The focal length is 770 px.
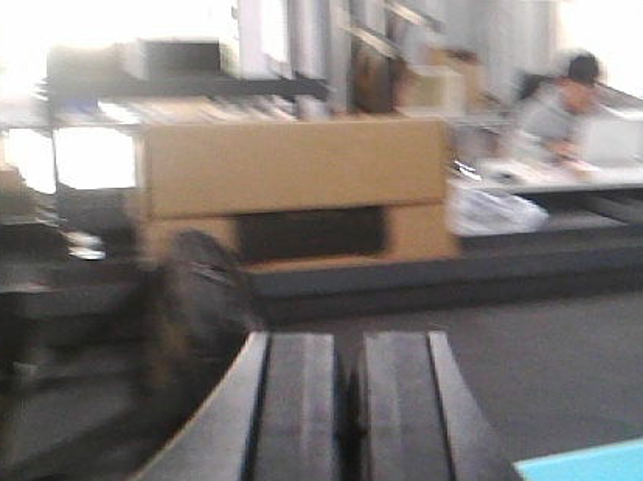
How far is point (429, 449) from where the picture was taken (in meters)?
0.085

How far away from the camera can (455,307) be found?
1150 millimetres

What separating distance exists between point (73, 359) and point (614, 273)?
817 mm

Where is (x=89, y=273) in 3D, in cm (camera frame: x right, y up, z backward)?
(-33.7, -4.7, -113.1)

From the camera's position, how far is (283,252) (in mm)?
1167

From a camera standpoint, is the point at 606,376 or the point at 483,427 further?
the point at 606,376

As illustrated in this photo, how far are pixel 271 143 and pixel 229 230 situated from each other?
0.144m

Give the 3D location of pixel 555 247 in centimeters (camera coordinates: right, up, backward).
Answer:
(36.9, -1.1, -121.2)

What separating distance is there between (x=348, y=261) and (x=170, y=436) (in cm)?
48.0

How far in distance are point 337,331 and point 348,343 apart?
0.153 feet

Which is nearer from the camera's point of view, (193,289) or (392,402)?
(392,402)

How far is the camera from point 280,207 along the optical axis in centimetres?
113.7

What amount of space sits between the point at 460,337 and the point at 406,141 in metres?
0.312

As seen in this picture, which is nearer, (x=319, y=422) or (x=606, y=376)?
(x=319, y=422)

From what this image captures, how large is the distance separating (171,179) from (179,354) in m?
0.404

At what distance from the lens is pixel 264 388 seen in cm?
9.7

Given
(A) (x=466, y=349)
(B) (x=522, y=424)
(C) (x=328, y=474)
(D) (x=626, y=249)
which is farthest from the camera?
(D) (x=626, y=249)

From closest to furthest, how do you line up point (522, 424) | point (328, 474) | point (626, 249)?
point (328, 474) < point (522, 424) < point (626, 249)

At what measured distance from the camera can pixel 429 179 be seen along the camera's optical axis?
1183mm

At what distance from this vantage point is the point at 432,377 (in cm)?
9.9

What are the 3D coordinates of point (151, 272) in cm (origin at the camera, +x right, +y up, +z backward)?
(-23.7, -4.4, -108.5)

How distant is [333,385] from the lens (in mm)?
97

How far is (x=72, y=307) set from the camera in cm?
108.0
